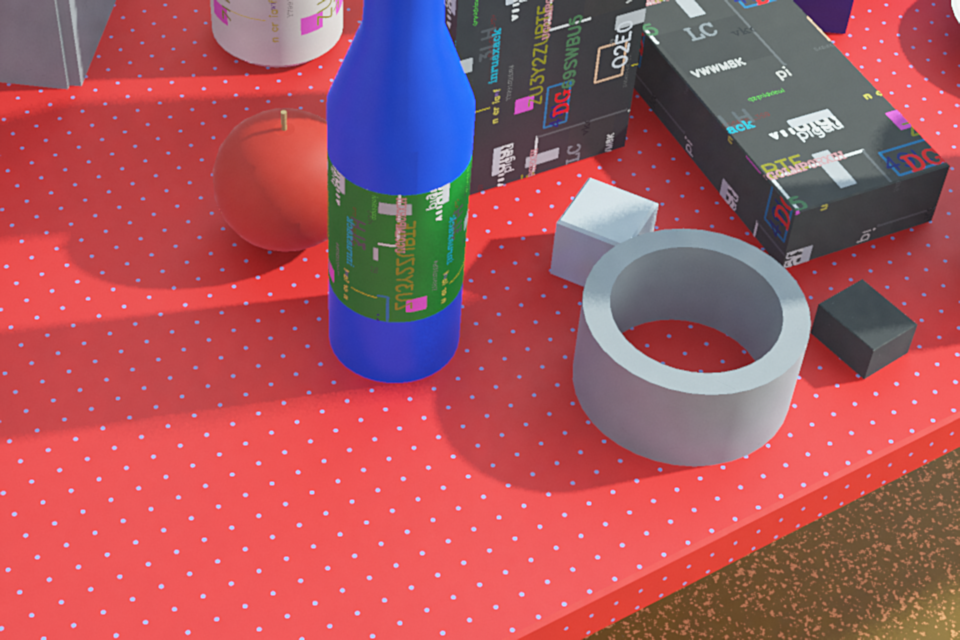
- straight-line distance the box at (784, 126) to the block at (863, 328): 122 mm
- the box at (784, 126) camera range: 866 mm
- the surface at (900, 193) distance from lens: 851 mm
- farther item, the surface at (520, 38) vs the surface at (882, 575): the surface at (882, 575)
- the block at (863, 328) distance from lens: 799 mm
